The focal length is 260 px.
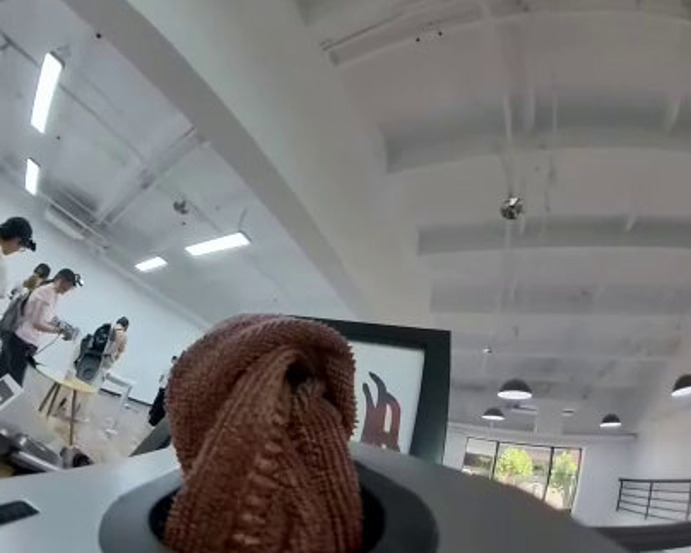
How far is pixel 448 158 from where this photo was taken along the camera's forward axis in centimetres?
252.0

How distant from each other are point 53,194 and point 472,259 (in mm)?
8174

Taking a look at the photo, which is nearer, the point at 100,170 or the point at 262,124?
the point at 262,124

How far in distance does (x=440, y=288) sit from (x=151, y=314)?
7057 mm

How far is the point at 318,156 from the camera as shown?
1585 millimetres

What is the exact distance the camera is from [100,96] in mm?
1931

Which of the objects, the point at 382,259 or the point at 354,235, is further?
the point at 382,259

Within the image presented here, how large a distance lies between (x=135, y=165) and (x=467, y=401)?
29.921ft

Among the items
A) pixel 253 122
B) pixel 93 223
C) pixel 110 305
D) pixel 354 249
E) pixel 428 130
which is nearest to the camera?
pixel 253 122

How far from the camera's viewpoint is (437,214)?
3.369 meters

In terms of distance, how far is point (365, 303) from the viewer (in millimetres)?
2224

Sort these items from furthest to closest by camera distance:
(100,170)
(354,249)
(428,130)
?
(100,170) → (428,130) → (354,249)

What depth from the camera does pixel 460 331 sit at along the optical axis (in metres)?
5.389

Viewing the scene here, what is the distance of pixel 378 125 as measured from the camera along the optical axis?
97.74 inches

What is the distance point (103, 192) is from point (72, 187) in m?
0.931

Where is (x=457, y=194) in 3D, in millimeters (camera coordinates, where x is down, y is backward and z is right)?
(-947, -3030, 1316)

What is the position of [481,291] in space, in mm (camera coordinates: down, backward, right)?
(218, -4339, 2280)

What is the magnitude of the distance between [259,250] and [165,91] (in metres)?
3.903

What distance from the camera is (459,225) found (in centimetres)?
344.0

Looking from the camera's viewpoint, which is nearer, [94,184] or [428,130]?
[428,130]

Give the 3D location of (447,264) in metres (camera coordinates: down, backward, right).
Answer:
(-0.191, -3.986, 1.529)

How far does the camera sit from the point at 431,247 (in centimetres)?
382.3

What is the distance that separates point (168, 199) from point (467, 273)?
500.0 cm
